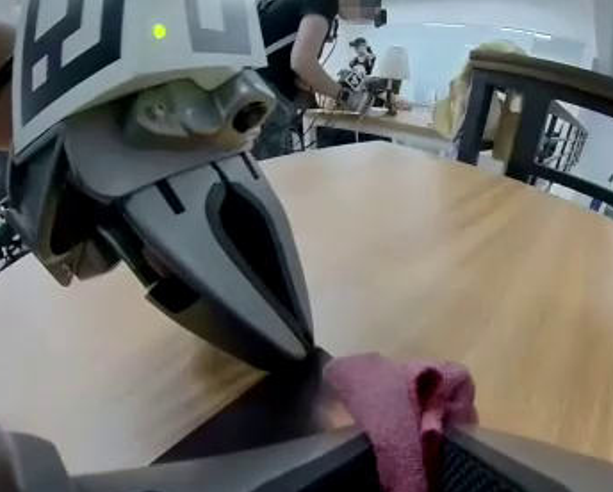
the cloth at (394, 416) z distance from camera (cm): 8
